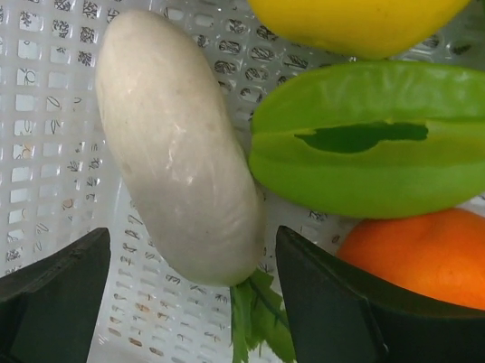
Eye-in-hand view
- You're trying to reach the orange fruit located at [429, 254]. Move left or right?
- Right
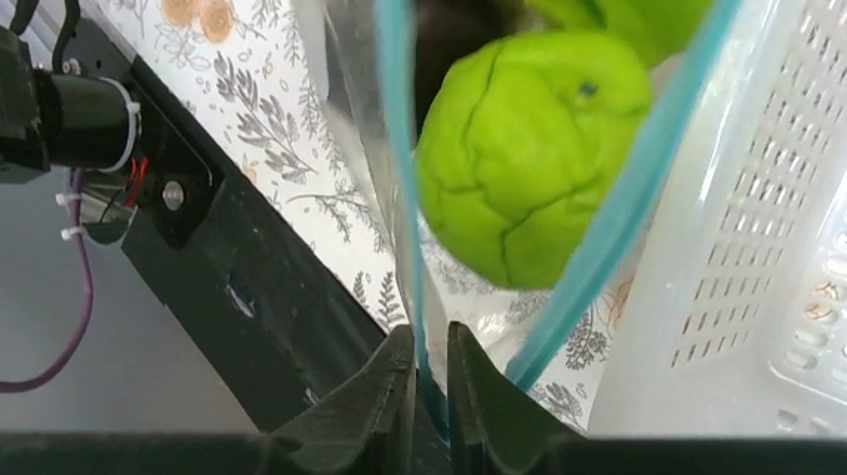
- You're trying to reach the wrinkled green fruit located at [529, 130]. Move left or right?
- Right
